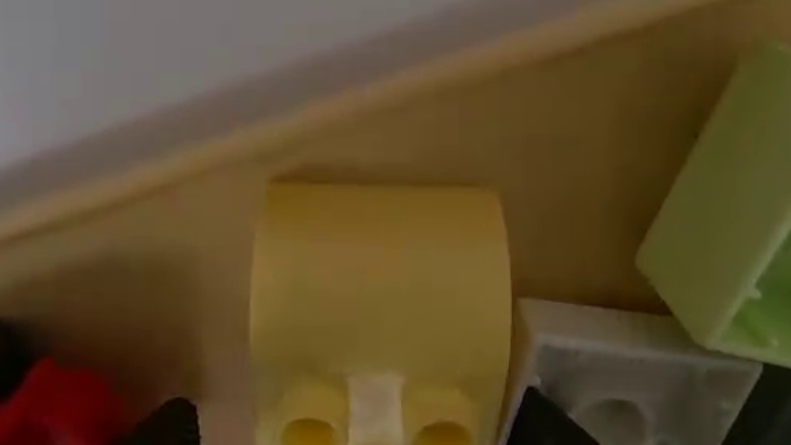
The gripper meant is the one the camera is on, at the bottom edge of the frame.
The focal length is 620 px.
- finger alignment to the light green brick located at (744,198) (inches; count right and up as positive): +1.8, +1.6
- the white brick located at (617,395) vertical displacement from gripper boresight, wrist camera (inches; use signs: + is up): +0.3
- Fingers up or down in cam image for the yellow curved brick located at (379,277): up
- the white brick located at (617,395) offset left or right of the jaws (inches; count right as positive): +1.5
